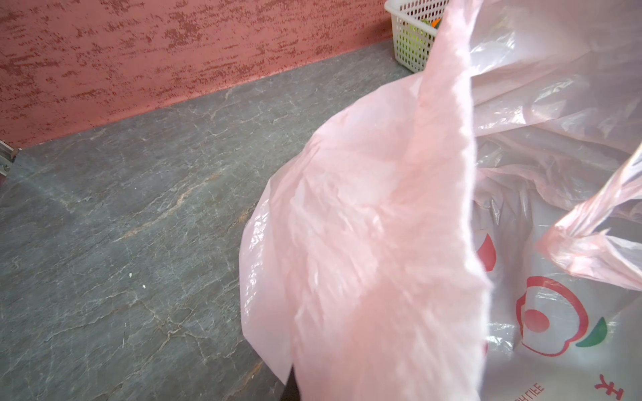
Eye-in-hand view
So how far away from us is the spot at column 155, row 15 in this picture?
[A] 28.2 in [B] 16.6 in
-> B
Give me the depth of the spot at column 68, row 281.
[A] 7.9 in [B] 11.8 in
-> B
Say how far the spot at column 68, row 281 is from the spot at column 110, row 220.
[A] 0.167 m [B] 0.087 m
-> B
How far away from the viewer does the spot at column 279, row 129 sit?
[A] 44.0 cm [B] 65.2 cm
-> A
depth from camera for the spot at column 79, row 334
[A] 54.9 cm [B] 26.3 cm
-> B
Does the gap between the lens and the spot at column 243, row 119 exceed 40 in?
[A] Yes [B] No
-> B
